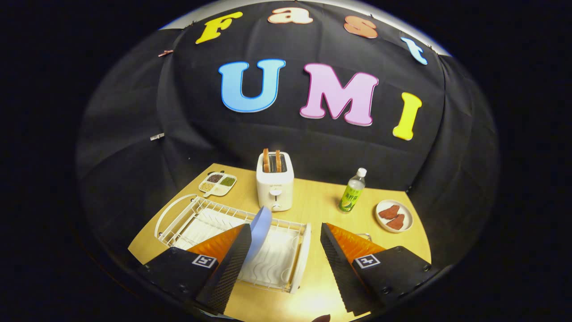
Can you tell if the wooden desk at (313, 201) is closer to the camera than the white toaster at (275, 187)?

No.

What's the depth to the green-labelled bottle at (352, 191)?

45.6 cm.

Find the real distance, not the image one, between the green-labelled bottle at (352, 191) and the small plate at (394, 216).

26.5 cm.

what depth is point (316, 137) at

65.9 cm.

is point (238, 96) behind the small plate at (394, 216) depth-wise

Yes.

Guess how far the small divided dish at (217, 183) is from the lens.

59.0 cm.

